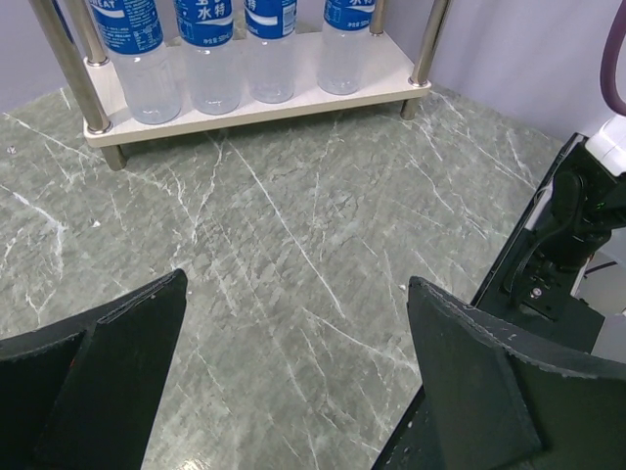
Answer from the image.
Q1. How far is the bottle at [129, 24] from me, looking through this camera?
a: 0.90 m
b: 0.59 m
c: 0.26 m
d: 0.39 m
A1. d

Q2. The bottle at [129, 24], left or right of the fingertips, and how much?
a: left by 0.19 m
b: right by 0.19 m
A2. a

